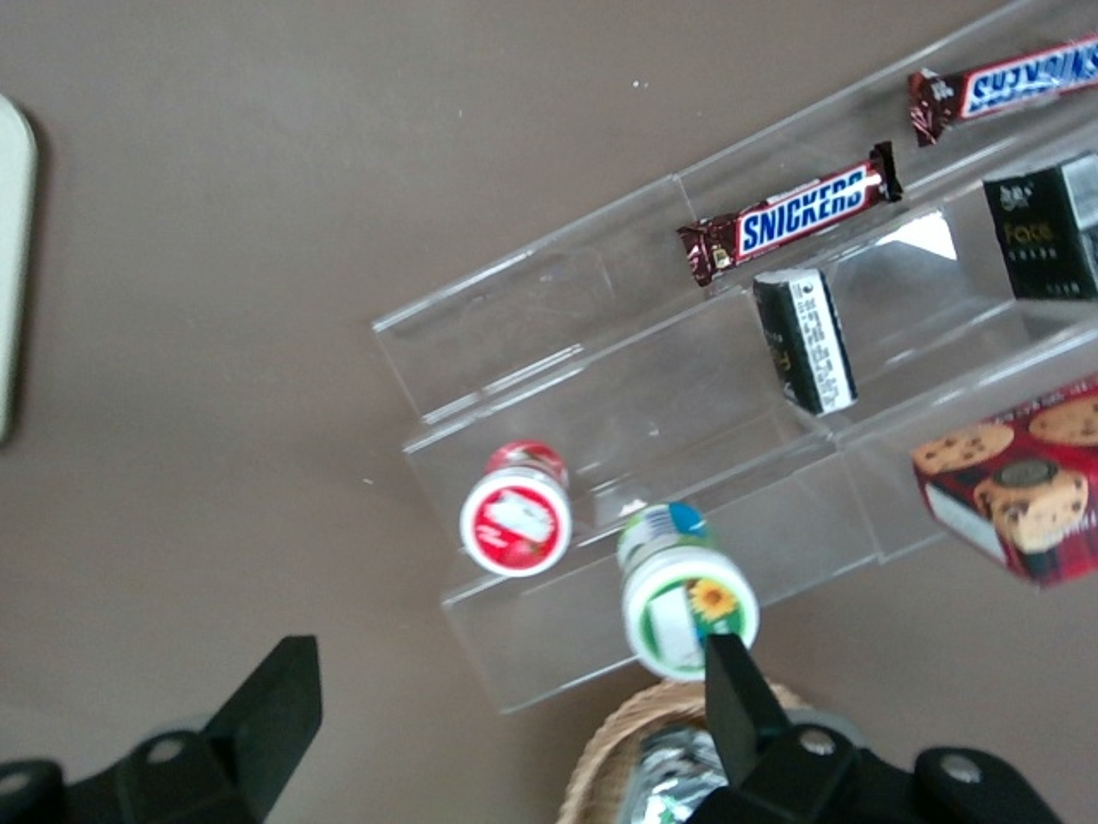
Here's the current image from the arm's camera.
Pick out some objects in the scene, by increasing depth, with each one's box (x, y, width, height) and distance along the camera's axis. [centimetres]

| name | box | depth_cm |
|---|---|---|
| white plastic object | [618, 503, 142, 177] | 27.3 |
| red cookie box | [911, 374, 187, 211] | 27.5 |
| white plastic object | [460, 441, 113, 136] | 33.3 |
| small black box | [983, 154, 115, 146] | 33.5 |
| small black box | [753, 270, 103, 145] | 33.8 |
| brown chocolate bar | [909, 34, 189, 112] | 40.6 |
| brown chocolate bar | [678, 142, 224, 145] | 43.1 |
| silver foil package | [618, 724, 109, 100] | 45.8 |
| white plastic object | [0, 96, 36, 347] | 46.7 |
| clear acrylic display rack | [374, 0, 724, 711] | 48.2 |
| woven wicker basket | [558, 682, 248, 142] | 50.0 |

